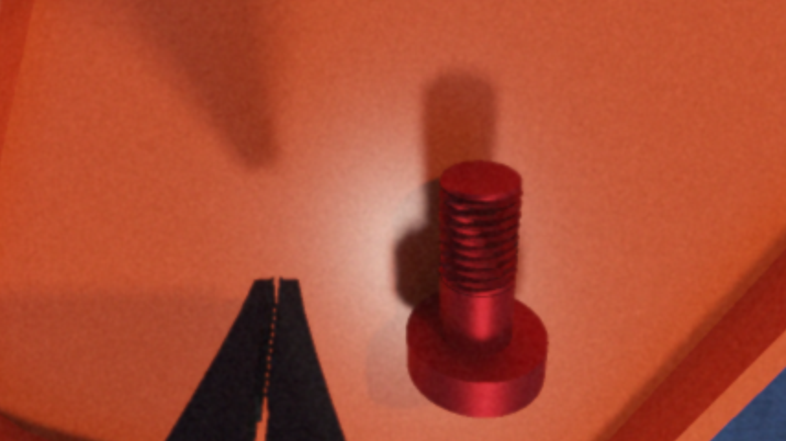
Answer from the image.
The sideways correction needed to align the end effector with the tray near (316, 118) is 0.008 meters to the right.
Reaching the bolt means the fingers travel 0.040 meters to the right, 0.004 meters down and 0.000 meters forward.
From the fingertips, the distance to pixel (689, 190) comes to 0.093 meters.
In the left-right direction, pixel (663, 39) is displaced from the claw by 0.076 meters to the right.
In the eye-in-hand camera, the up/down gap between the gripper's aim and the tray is 0.026 meters up.
